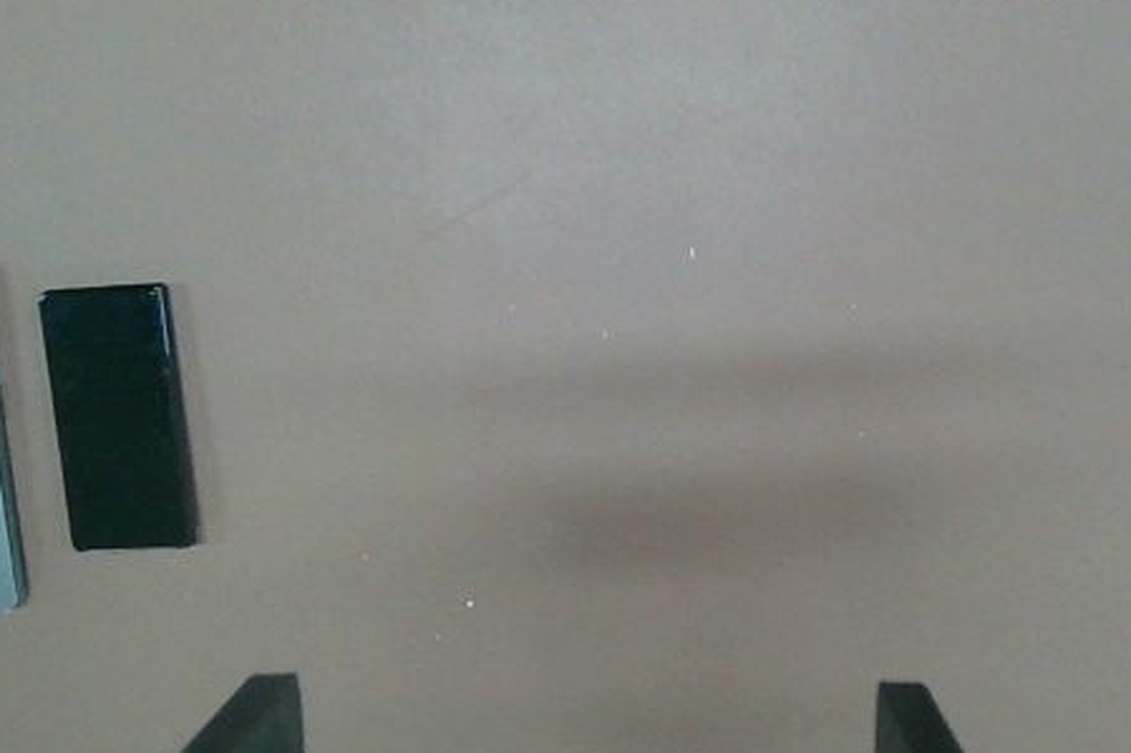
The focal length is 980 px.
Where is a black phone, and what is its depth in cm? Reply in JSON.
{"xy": [117, 414], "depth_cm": 56.4}
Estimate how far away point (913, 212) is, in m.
0.559
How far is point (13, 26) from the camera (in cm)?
53.9
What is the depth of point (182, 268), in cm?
56.0
